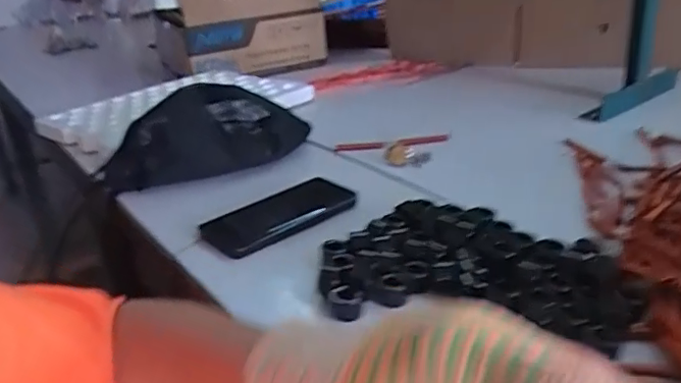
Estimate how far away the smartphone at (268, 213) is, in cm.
61.6
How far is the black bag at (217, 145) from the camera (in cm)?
77.3
